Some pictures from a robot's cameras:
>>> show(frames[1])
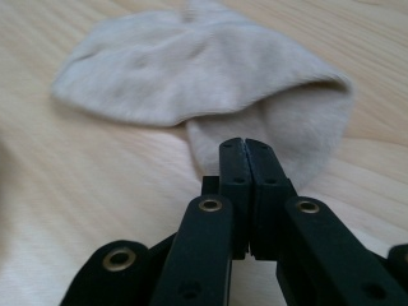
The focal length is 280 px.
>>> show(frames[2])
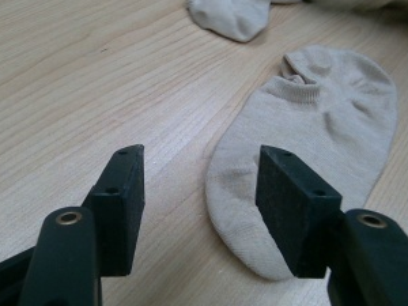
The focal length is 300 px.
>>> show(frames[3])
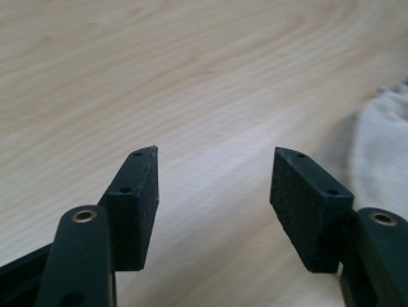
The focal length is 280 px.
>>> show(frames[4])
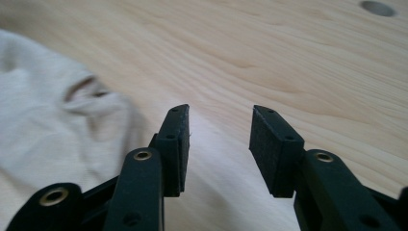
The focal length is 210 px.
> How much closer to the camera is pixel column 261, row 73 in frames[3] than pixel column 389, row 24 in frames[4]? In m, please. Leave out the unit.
0.053
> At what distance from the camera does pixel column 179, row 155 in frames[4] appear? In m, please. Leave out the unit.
0.078
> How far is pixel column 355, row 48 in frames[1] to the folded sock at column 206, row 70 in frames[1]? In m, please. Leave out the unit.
0.100
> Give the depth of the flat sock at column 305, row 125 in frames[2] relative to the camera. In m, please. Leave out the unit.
0.189
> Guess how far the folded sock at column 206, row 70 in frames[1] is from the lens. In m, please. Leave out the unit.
0.113
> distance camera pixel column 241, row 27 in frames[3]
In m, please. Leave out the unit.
0.269
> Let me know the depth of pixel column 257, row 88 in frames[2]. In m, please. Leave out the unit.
0.203
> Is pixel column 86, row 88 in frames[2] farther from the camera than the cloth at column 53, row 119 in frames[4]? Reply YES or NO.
YES
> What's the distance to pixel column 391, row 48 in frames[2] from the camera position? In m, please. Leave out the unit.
0.263
